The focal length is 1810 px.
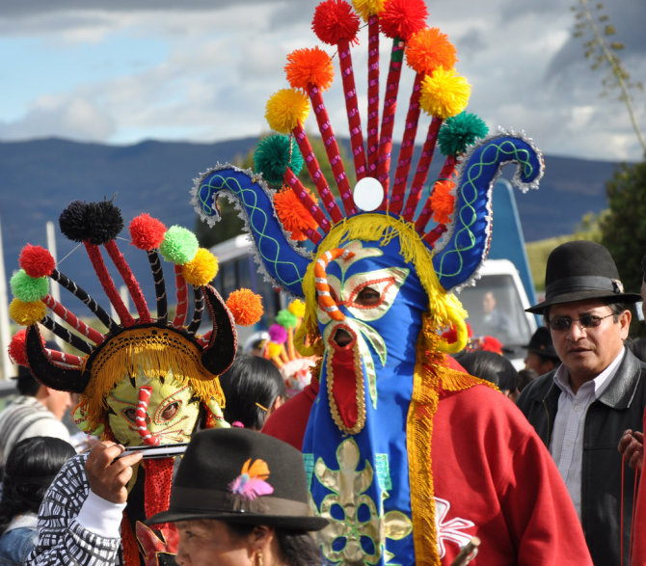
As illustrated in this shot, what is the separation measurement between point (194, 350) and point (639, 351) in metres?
3.20

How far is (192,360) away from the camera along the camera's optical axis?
6.75 metres

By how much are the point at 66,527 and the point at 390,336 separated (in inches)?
46.1

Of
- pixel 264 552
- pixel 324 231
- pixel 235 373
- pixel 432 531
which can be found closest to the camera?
pixel 264 552

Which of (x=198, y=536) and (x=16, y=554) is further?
(x=16, y=554)

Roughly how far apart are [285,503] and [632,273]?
20879 millimetres

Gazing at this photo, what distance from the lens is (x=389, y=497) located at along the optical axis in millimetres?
5445

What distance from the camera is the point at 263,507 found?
13.2 feet

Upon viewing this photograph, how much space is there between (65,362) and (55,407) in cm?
474

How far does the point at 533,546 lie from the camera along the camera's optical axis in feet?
17.0

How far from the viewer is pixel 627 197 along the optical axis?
25406 mm

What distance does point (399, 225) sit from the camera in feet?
19.4

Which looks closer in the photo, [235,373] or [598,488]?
[598,488]

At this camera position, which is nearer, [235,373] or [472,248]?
[472,248]

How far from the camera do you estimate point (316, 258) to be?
5.85 m

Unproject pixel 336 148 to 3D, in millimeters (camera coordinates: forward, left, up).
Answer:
(6434, -50, 475)

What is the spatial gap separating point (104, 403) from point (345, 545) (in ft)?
4.87

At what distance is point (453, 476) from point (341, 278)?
0.75m

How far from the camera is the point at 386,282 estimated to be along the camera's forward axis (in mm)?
5668

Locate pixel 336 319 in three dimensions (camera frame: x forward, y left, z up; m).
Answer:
(5.60, -0.04, -0.11)

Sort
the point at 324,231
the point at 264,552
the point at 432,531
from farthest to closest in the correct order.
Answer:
the point at 324,231 > the point at 432,531 > the point at 264,552

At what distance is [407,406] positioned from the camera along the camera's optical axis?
18.4 ft

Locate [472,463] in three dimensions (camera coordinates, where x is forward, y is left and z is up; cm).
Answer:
(539, -45, -54)
